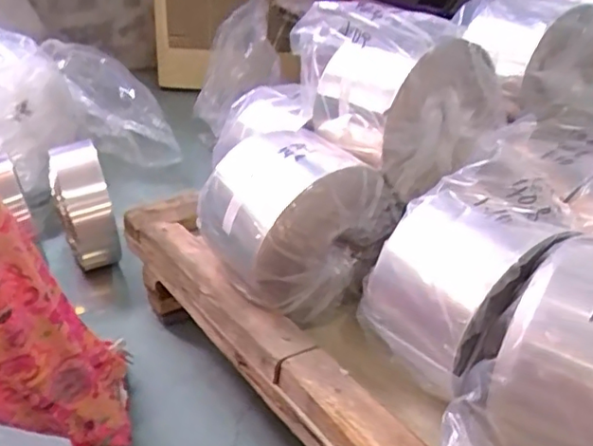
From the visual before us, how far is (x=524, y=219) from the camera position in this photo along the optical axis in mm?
688

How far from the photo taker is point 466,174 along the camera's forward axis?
712 millimetres

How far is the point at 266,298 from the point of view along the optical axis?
2.665 feet

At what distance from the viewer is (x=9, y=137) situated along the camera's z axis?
4.156 feet

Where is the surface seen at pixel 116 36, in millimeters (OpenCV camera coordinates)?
(-695, -717, 2311)

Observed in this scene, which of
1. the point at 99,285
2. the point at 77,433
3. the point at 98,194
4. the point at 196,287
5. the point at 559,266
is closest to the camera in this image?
the point at 559,266

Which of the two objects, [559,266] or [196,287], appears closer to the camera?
[559,266]

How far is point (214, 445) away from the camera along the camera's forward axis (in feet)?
2.85

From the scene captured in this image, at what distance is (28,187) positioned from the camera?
1.27m

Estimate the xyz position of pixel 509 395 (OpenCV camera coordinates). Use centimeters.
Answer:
(22.1, 17.9, 62.3)

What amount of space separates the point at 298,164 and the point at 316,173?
34 mm

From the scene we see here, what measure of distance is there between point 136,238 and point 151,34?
1.43 meters

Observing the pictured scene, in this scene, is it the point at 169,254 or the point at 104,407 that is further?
the point at 169,254

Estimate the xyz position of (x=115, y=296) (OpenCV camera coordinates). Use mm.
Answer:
(-365, 148, 1206)

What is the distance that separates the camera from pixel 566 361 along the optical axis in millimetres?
600

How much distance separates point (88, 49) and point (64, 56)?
2.50 inches

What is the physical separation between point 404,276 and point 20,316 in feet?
1.46

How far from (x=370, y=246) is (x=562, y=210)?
0.913ft

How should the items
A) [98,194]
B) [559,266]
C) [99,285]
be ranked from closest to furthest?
[559,266] < [98,194] < [99,285]

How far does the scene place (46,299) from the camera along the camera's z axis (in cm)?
62.7

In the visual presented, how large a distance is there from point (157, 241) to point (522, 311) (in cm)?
58.1

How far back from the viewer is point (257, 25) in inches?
65.85
